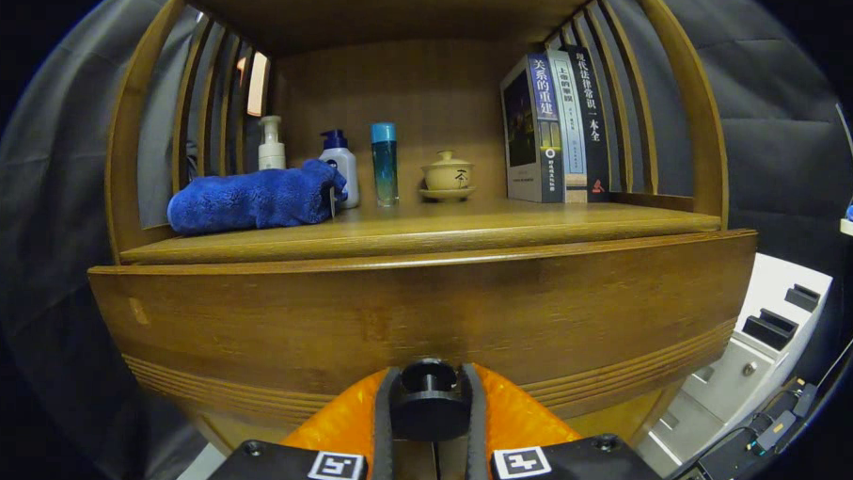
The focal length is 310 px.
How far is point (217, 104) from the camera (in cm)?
29.8
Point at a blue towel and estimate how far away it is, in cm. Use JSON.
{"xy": [265, 199], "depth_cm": 23.6}
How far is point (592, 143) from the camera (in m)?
0.345
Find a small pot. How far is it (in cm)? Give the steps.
Pixel: (449, 173)
Opposite edges: (423, 170), (472, 170)
Apparent size = 472 - 423 = 49 px
Physical size ≈ 7.3 cm
Distance = focal length * physical size / apparent size = 310 * 7.3 / 49 = 46.2 cm
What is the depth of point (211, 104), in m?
0.275
